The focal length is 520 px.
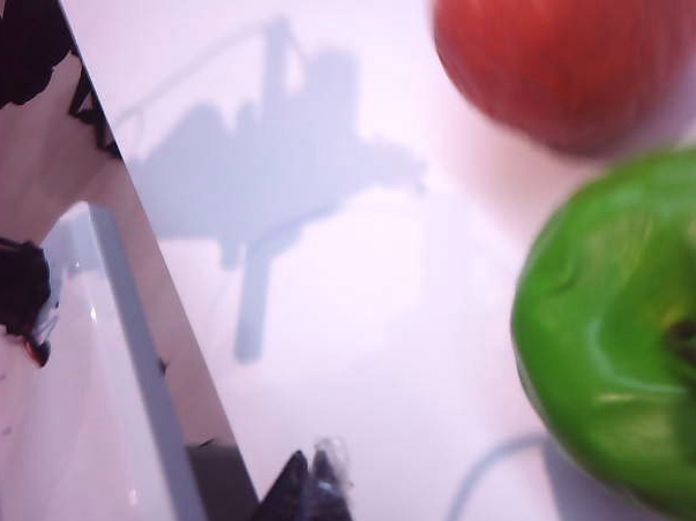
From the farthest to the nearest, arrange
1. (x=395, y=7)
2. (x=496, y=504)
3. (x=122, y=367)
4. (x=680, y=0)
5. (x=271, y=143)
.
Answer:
(x=122, y=367)
(x=271, y=143)
(x=395, y=7)
(x=496, y=504)
(x=680, y=0)

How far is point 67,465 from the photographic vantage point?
35.6 centimetres

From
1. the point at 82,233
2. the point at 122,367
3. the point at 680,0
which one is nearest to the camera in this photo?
the point at 680,0

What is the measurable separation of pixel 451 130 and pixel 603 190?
109mm

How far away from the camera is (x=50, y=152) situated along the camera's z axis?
207.0 cm

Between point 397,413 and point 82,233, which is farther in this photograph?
point 82,233

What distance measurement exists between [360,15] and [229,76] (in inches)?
3.94

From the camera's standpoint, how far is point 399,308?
209 mm

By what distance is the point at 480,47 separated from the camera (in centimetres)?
13.0

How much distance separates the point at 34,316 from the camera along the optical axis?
424 mm

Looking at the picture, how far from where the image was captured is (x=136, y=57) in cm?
39.3

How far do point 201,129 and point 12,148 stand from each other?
2.494m

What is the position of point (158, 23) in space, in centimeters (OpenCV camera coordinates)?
(-13.5, -16.9, 37.9)

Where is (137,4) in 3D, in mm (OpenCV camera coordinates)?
(-160, -196, 406)

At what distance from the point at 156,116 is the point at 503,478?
310mm

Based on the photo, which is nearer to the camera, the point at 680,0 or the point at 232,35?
the point at 680,0

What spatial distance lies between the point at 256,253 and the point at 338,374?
0.268ft

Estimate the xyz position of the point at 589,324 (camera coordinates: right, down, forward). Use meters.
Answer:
(0.046, 0.012, 0.100)

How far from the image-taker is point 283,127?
27.1 centimetres

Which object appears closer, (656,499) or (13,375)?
(656,499)

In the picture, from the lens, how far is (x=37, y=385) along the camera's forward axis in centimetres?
40.7

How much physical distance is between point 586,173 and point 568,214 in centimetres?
7.2

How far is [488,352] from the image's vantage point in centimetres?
18.3
